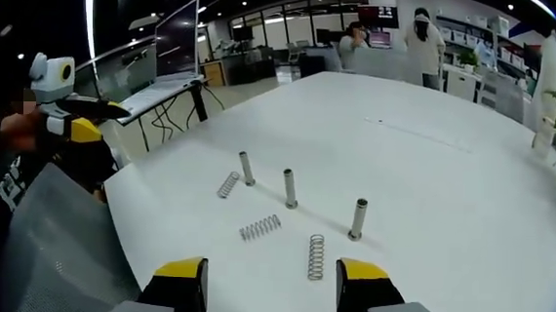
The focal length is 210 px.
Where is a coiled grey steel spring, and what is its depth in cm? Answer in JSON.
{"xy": [262, 226], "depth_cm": 26.3}
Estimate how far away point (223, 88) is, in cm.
473.8
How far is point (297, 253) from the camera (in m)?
0.22
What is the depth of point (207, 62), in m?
4.83
